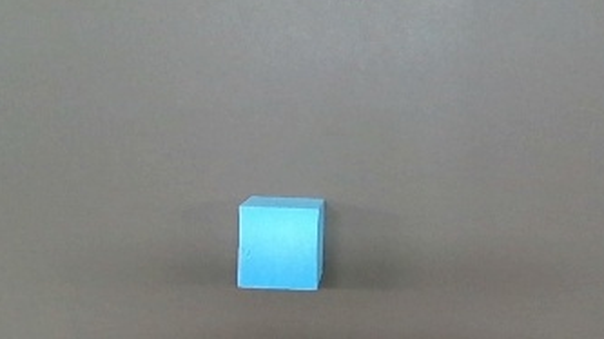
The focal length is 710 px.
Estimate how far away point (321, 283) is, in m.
0.582
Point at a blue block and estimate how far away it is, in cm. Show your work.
Location: (282, 229)
Edge pixels: (279, 289), (282, 199)
Apparent size = sqrt((282 - 279)^2 + (289 - 199)^2) = 90 px
Real size: about 6.7 cm
Depth = focal length * real size / apparent size = 710 * 6.7 / 90 = 52.9 cm
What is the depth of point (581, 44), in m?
0.543
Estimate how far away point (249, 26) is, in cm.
54.8
